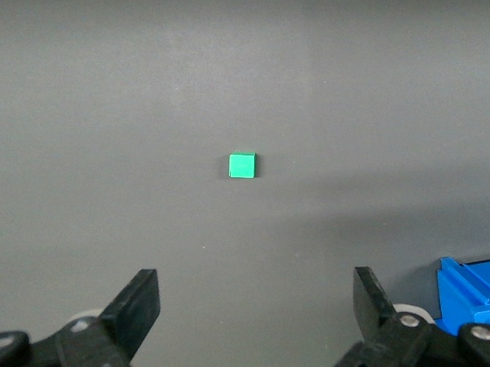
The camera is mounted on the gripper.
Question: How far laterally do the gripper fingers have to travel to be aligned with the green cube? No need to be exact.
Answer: Roughly 47 millimetres to the left for the green cube.

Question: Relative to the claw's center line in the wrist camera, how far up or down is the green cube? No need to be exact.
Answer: Approximately 35 millimetres up.

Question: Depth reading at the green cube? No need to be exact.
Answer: The green cube sits about 532 millimetres away.

